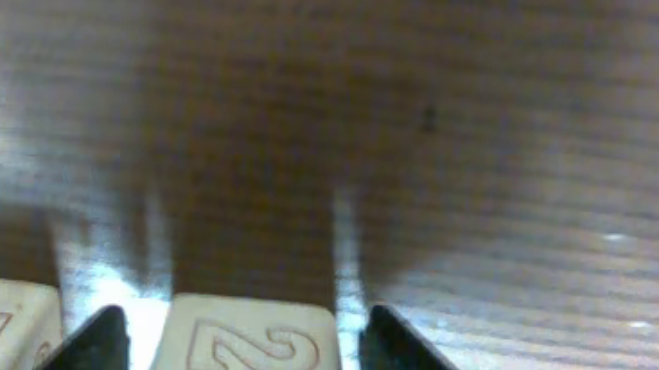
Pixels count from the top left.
pixel column 566, row 47 z-depth (centimeters)	9.2
pixel column 539, row 60 depth (centimeters)	9.3
estimated 3D distance, pixel column 309, row 176 to pixel column 273, row 92 (centimeters)	1.5
viewer distance to pixel column 169, row 105 (centimeters)	9.1
pixel column 207, row 322 depth (centimeters)	9.7
spatial distance pixel column 207, row 322 to pixel column 131, row 273 (centimeters)	1.7
